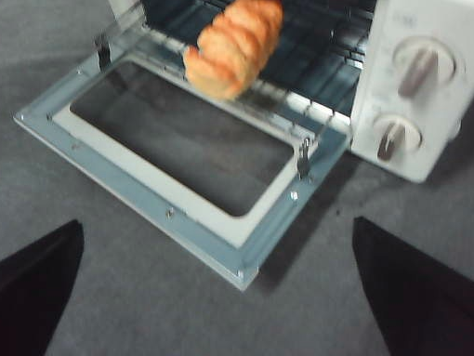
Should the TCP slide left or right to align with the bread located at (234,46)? right
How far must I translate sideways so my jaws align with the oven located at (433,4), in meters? right 0.12 m
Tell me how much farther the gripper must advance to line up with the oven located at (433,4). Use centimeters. 14 cm
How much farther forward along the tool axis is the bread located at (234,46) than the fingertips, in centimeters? 24 cm
